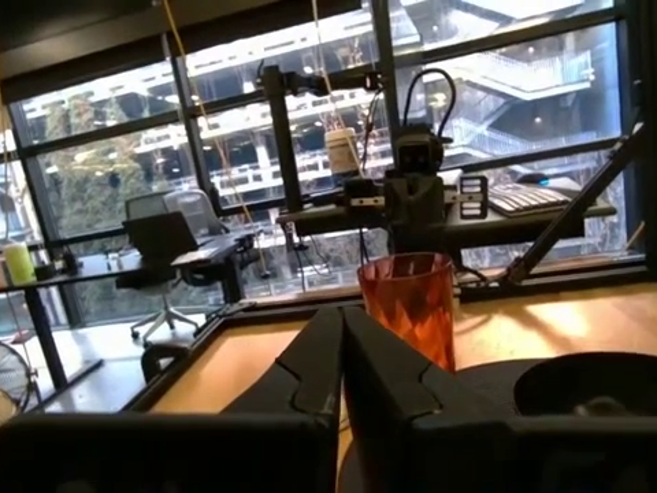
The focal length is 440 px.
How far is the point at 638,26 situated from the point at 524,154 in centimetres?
270.4

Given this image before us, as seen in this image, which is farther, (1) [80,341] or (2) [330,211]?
(1) [80,341]

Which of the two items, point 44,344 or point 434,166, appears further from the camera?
point 44,344

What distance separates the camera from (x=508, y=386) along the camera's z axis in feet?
1.583

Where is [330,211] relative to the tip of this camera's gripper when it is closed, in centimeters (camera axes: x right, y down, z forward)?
(0.0, -11.2, 106.9)

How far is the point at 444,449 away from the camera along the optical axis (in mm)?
49

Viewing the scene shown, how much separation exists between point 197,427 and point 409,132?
659 millimetres

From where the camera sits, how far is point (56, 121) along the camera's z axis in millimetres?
3497

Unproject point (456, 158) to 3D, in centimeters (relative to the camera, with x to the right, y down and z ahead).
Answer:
(90.2, -62.6, 321.3)

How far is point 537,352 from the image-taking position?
22.09 inches

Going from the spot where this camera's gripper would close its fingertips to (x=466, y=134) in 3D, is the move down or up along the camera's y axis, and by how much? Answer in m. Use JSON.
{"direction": "up", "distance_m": 0.801}

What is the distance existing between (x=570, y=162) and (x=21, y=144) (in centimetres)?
428.1

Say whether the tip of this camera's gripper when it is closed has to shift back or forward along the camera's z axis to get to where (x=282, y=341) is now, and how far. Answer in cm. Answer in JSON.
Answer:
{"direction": "forward", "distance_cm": 61.0}

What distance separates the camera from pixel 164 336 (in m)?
3.423

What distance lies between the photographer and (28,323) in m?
3.424

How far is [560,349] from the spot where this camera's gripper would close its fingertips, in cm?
54.2

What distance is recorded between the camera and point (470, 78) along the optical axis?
10.201 feet

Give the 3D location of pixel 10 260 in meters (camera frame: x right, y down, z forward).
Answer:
(-1.719, 0.078, 2.268)

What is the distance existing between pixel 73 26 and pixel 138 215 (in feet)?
4.966

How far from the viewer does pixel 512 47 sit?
9.990ft

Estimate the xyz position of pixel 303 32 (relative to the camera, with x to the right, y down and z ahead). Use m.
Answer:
(-0.190, -1.566, 3.238)

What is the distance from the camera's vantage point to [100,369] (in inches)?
121.23

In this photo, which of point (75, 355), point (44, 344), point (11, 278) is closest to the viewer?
point (11, 278)

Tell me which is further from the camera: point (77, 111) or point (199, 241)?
point (77, 111)

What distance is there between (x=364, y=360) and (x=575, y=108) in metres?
3.559

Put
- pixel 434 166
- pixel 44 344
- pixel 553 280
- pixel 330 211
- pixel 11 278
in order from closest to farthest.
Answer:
pixel 434 166 < pixel 553 280 < pixel 330 211 < pixel 11 278 < pixel 44 344

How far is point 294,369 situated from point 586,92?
3.606 m
